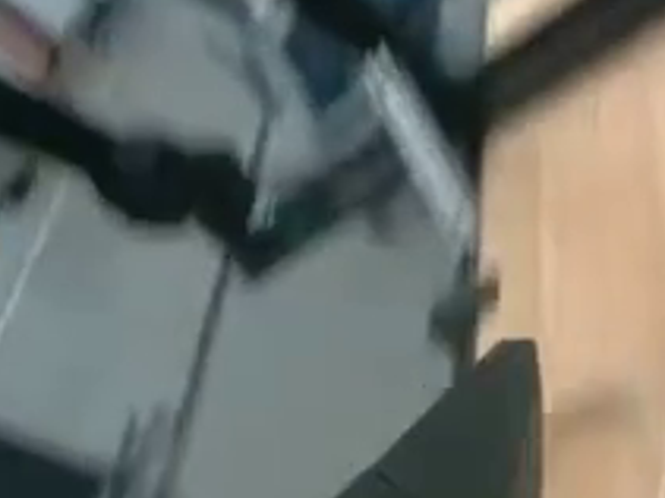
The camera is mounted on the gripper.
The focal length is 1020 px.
Measured from the camera, the spot at [408, 140] is 0.749 m away.
The scene depth at the spot at [594, 285] is 0.598 m.
From where the picture was taken, the spot at [209, 156] is about 0.883 m away.
The range from the camera to the spot at [452, 228] is 0.731 m.
Along the camera's viewing axis, the spot at [578, 231] is 0.635 m out.
The spot at [379, 64] has a depth from the camera of 0.746 m.
The depth of the spot at [565, 496] is 0.526 m.
